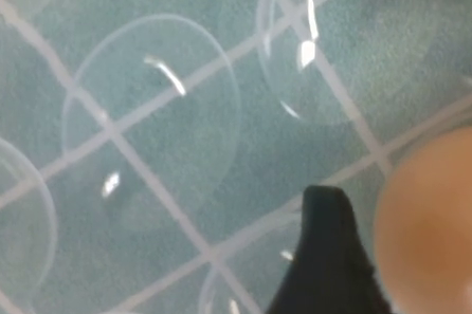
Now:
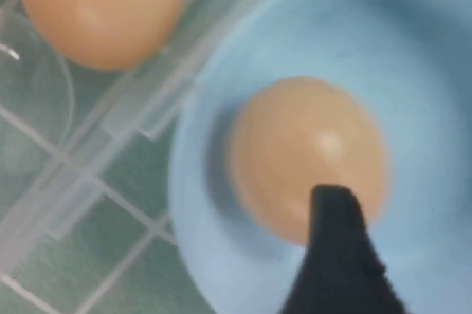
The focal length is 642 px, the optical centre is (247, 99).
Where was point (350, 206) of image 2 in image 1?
on the gripper
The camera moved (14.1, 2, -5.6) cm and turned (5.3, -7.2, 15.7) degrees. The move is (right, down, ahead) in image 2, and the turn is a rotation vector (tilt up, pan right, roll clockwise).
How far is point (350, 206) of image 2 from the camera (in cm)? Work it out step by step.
Same point in image 1: it moves with the camera, so can't triangulate
Depth by eye ≈ 10.6 cm
